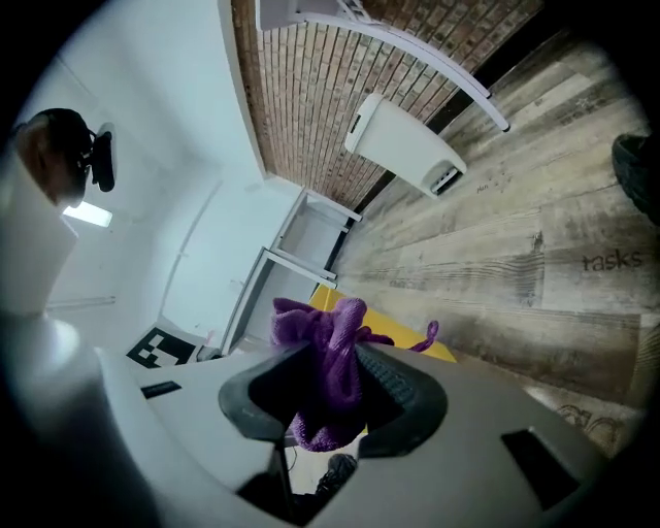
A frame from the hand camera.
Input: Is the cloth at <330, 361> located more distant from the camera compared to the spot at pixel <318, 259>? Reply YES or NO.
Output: NO
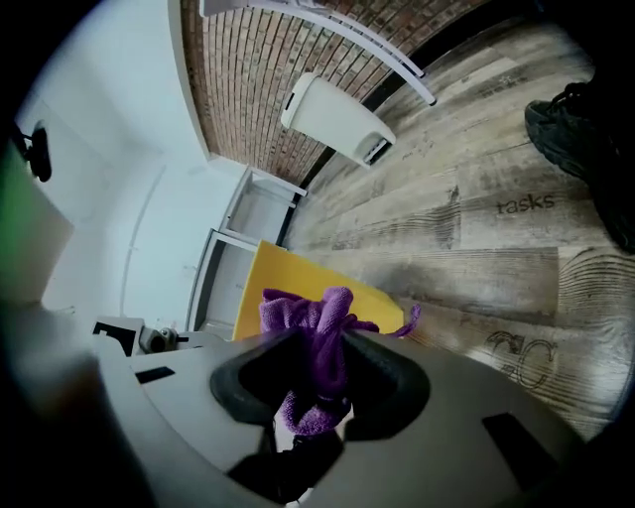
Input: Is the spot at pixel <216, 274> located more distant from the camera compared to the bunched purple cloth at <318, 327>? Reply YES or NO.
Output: YES
